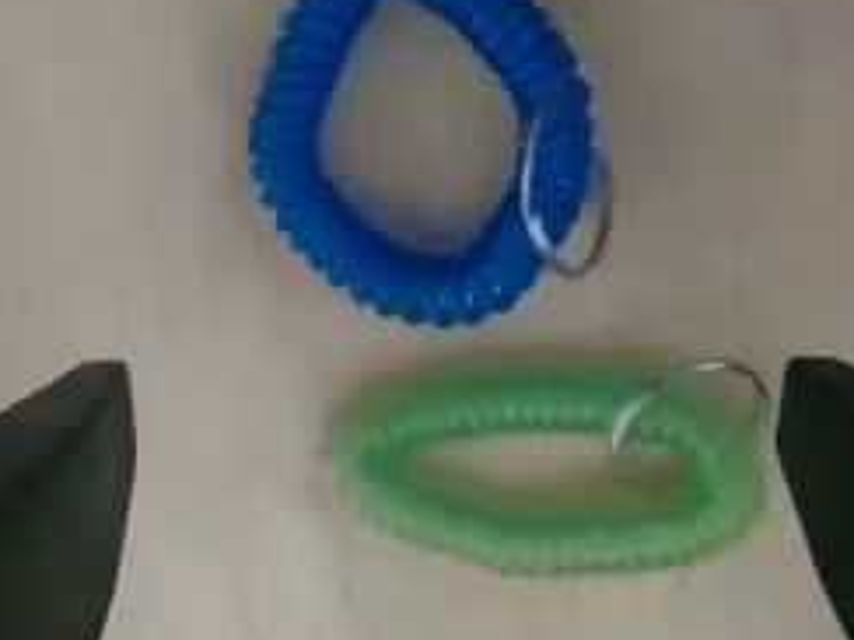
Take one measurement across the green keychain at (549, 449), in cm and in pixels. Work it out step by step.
True size ≈ 3.1 cm
Endpoints: (549, 351), (549, 575)
Apparent size = 575 - 351 = 224 px
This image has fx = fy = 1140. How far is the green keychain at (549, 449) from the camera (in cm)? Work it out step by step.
Distance from the camera = focal length * true size / apparent size = 1140 * 3.1 / 224 = 15.8 cm
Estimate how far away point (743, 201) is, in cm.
15.4
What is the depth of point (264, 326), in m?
0.165
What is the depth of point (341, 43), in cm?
15.3
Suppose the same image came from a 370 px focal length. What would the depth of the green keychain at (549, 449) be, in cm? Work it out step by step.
Distance from the camera = focal length * true size / apparent size = 370 * 3.1 / 224 = 5.1 cm
